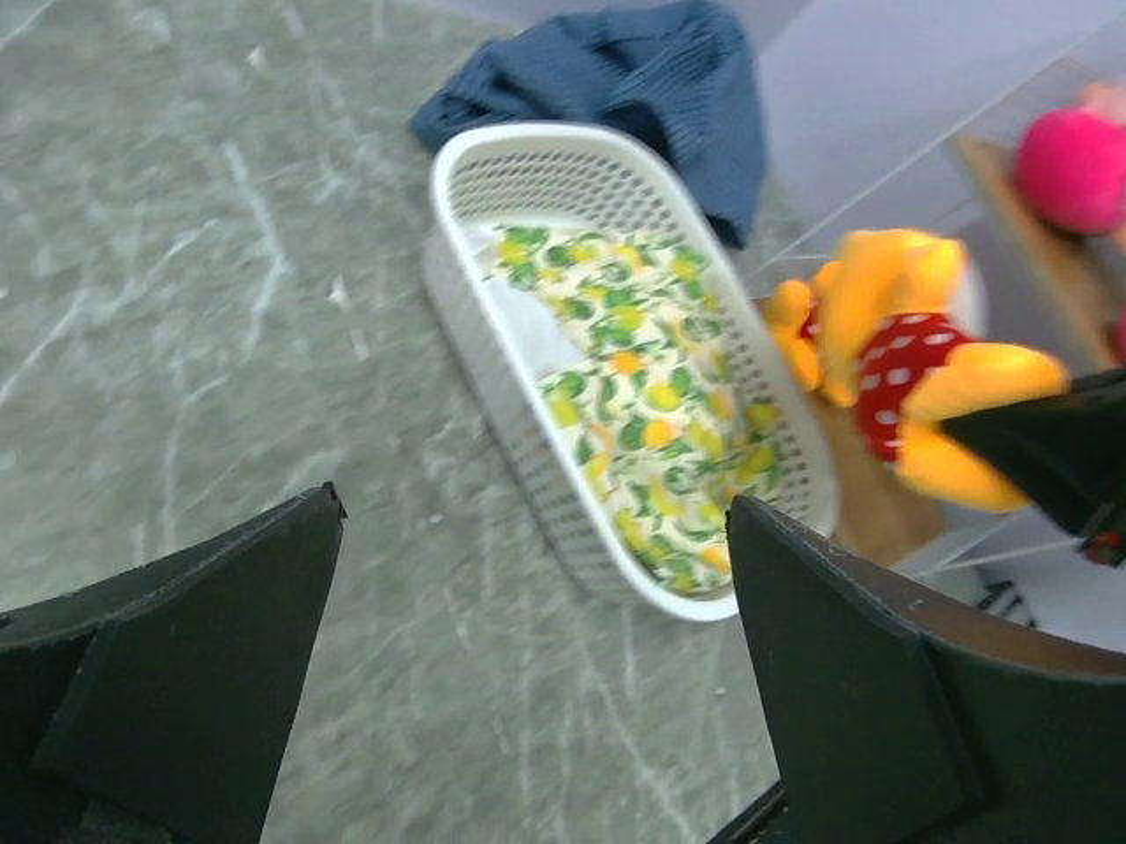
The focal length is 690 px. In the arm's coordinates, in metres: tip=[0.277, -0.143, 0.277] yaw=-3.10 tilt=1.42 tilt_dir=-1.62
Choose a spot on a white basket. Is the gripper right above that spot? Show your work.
White basket: at (525, 174)
Going straight down, the gripper lands at: (277, 677)
Error right in the image: about 0.091 m
Error up in the image: about 0.358 m
Image right, in the arm's axes = (cos(yaw), sin(yaw)) = (cos(-3.10), sin(-3.10)) = (-0.999, -0.042)
Image up, in the arm's axes = (-sin(yaw), cos(yaw)) = (0.042, -0.999)
Move = error right * image right + error up * image up = 0.091 * (-0.999, -0.042) + 0.358 * (0.042, -0.999) = (-0.076, -0.361) m
New position = tip + move = (0.277, -0.143) + (-0.076, -0.361) = (0.201, -0.504) m
Length of the move = sqrt((-0.076)^2 + (-0.361)^2) = 0.369 m
Lined up (within 0.02 m)? 0.369 >= 0.02, so no
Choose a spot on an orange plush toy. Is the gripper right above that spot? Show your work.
Orange plush toy: at (870, 334)
Going straight down, the gripper lands at: (277, 677)
Error right in the image: about 0.246 m
Error up in the image: about 0.182 m
Image right, in the arm's axes = (cos(yaw), sin(yaw)) = (cos(-3.10), sin(-3.10)) = (-0.999, -0.042)
Image up, in the arm's axes = (-sin(yaw), cos(yaw)) = (0.042, -0.999)
Move = error right * image right + error up * image up = 0.246 * (-0.999, -0.042) + 0.182 * (0.042, -0.999) = (-0.238, -0.192) m
New position = tip + move = (0.277, -0.143) + (-0.238, -0.192) = (0.039, -0.335) m
Length of the move = sqrt((-0.238)^2 + (-0.192)^2) = 0.306 m
Lined up (within 0.02 m)? 0.306 >= 0.02, so no
